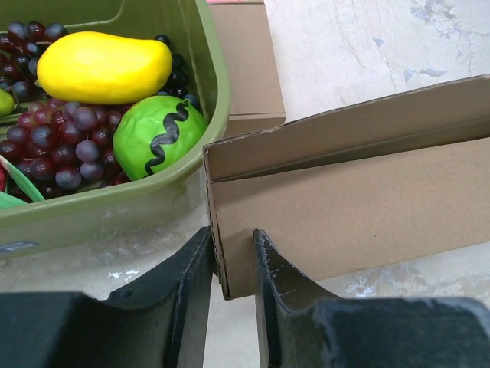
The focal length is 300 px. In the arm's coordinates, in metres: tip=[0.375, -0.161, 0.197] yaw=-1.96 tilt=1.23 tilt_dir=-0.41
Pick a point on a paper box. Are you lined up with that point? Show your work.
Paper box: pixel (375, 183)
Spot straight below the gripper: (233, 238)
Offset right in the picture ≈ 0.079 m
Offset up in the picture ≈ 0.031 m
Picture right, in the arm's axes = (cos(yaw), sin(yaw)) = (cos(-1.96), sin(-1.96)) = (-0.379, -0.925)
Picture up, in the arm's axes = (-sin(yaw), cos(yaw)) = (0.925, -0.379)
Move = offset right × picture right + offset up × picture up = 0.079 × (-0.379, -0.925) + 0.031 × (0.925, -0.379) = (-0.001, -0.085) m
Goal = tip + move = (0.375, -0.161) + (-0.001, -0.085) = (0.374, -0.246) m
Length of the move = √((-0.001)² + (-0.085)²) = 0.085 m
Lined up (within 0.02 m)? 0.085 ≥ 0.02, so no
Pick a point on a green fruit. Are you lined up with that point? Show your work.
Green fruit: pixel (162, 126)
Spot straight below the gripper: (233, 238)
Offset right in the picture ≈ -0.054 m
Offset up in the picture ≈ 0.092 m
Picture right, in the arm's axes = (cos(yaw), sin(yaw)) = (cos(-1.96), sin(-1.96)) = (-0.379, -0.925)
Picture up, in the arm's axes = (-sin(yaw), cos(yaw)) = (0.925, -0.379)
Move = offset right × picture right + offset up × picture up = -0.054 × (-0.379, -0.925) + 0.092 × (0.925, -0.379) = (0.106, 0.015) m
Goal = tip + move = (0.375, -0.161) + (0.106, 0.015) = (0.481, -0.146) m
Length of the move = √(0.106² + 0.015²) = 0.107 m
Lined up (within 0.02 m)? 0.107 ≥ 0.02, so no
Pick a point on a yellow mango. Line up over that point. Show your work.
Yellow mango: pixel (89, 67)
Spot straight below the gripper: (233, 238)
Offset right in the picture ≈ -0.130 m
Offset up in the picture ≈ 0.162 m
Picture right, in the arm's axes = (cos(yaw), sin(yaw)) = (cos(-1.96), sin(-1.96)) = (-0.379, -0.925)
Picture up, in the arm's axes = (-sin(yaw), cos(yaw)) = (0.925, -0.379)
Move = offset right × picture right + offset up × picture up = -0.130 × (-0.379, -0.925) + 0.162 × (0.925, -0.379) = (0.199, 0.059) m
Goal = tip + move = (0.375, -0.161) + (0.199, 0.059) = (0.574, -0.102) m
Length of the move = √(0.199² + 0.059²) = 0.208 m
Lined up before the move (within 0.02 m)? 0.208 ≥ 0.02, so no
